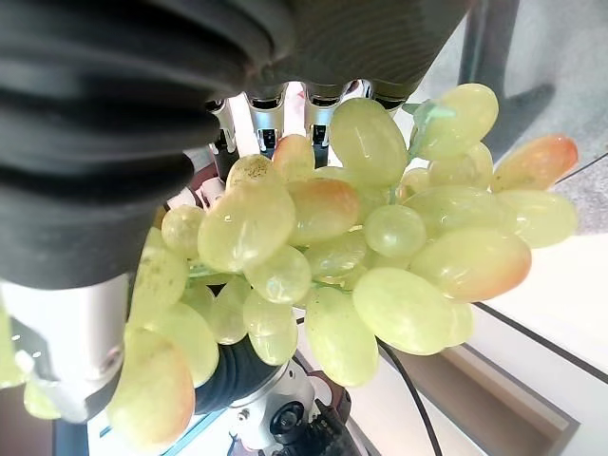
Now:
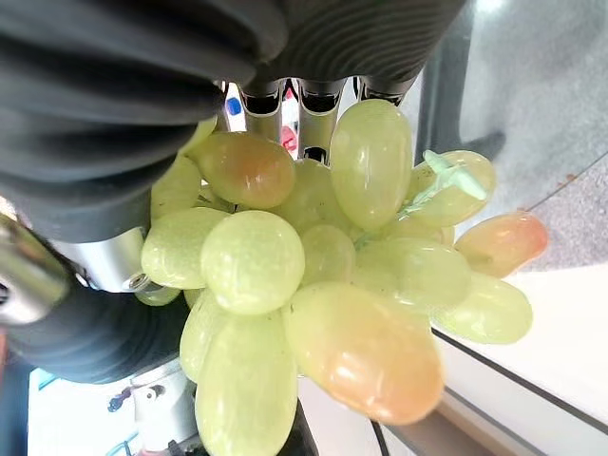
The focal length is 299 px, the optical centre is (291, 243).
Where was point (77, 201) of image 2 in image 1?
moved
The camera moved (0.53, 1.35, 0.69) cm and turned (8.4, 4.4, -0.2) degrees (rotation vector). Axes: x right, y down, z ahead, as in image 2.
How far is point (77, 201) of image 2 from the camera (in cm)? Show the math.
Same point in image 1: it moved, so can't triangulate
Estimated depth ~ 5.7 cm
